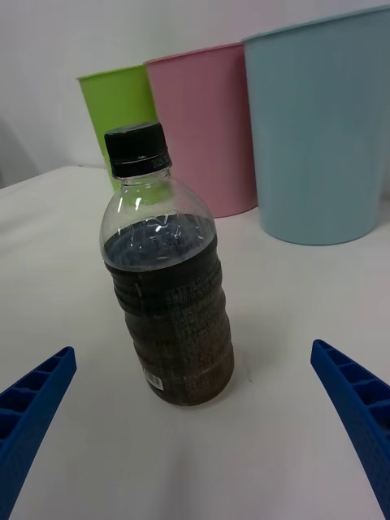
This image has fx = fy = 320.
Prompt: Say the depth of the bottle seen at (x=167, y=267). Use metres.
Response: 0.165 metres.

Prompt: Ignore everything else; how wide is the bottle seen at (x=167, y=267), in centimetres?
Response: 6.2 centimetres.

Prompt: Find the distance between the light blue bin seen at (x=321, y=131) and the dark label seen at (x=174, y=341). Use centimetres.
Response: 25.3 centimetres.

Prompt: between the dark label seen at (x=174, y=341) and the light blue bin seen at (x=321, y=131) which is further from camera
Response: The light blue bin.

